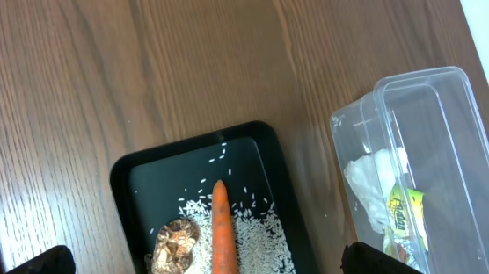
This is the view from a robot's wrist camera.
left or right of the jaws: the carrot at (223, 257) right
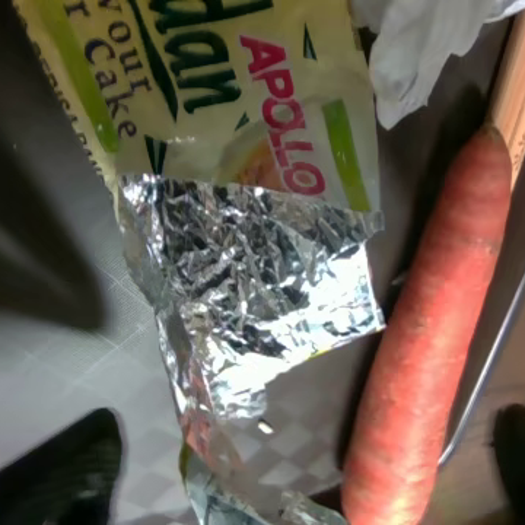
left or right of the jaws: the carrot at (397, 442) right
